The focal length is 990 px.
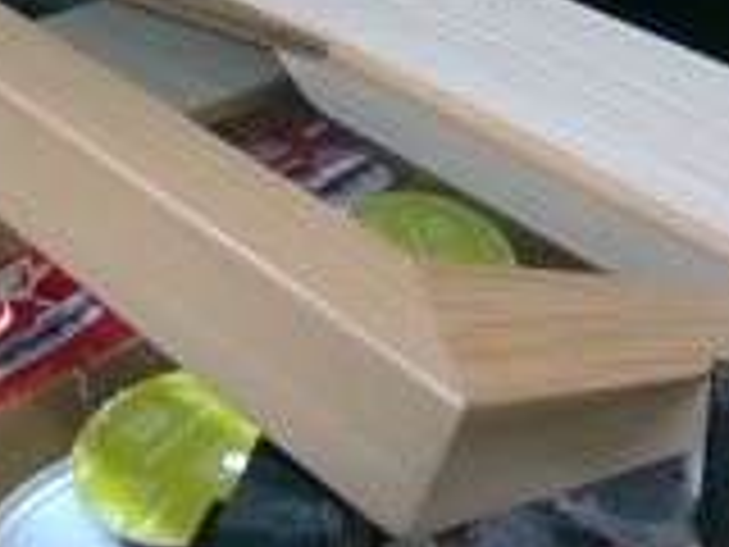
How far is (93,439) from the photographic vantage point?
0.220m

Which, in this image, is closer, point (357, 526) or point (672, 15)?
point (357, 526)

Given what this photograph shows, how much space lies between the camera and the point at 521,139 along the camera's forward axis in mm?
321

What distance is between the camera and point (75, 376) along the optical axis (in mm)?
244

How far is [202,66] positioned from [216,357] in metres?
0.231

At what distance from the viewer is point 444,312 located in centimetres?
9.3

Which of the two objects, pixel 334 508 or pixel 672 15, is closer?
pixel 334 508

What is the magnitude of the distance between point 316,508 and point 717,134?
18.35 inches

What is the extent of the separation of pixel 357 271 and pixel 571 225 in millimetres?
208

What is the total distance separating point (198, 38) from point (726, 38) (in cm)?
163.3

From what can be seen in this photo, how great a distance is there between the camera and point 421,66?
0.542 metres

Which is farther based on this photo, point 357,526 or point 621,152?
point 621,152

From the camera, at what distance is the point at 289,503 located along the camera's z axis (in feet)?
0.254

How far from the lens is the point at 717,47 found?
1.781m

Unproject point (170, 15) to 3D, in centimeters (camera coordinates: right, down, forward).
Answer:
(-5.8, -7.7, 31.6)

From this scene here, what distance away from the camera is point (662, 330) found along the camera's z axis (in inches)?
5.31

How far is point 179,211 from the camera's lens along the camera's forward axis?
0.093 m

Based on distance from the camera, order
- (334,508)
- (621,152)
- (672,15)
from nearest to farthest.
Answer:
1. (334,508)
2. (621,152)
3. (672,15)

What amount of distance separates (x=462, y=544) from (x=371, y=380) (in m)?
0.193

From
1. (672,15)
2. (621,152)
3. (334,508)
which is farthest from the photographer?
(672,15)

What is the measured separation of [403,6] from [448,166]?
1.023 feet

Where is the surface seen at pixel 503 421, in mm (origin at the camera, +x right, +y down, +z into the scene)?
(12, 12, 81)

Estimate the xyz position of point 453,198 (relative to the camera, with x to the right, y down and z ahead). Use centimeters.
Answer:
(2.7, -2.2, 30.1)
